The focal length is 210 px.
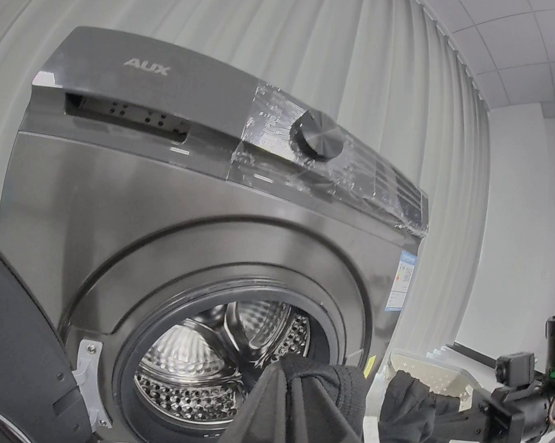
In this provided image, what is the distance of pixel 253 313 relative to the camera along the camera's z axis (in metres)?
0.559

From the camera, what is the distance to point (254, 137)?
0.650 ft

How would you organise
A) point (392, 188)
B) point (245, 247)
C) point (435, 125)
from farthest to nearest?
point (435, 125) > point (392, 188) > point (245, 247)

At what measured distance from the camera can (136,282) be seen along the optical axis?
17.3 centimetres

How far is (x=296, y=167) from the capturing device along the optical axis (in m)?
0.222

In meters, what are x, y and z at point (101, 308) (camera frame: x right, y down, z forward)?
(-0.168, 0.077, 0.157)

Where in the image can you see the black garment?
(336, 388)

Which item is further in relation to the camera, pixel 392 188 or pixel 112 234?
pixel 392 188

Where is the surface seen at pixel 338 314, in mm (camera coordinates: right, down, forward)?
(90, 136, 288)

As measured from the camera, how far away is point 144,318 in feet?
0.576

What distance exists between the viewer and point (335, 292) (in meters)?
0.281

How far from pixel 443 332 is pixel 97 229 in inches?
90.15

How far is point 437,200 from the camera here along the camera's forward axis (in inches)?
44.23

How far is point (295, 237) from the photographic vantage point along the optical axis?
24.4 cm

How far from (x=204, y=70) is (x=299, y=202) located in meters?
0.166

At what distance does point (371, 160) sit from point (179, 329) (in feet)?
1.779

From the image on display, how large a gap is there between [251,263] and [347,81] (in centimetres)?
89.3

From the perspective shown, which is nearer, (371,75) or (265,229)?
(265,229)
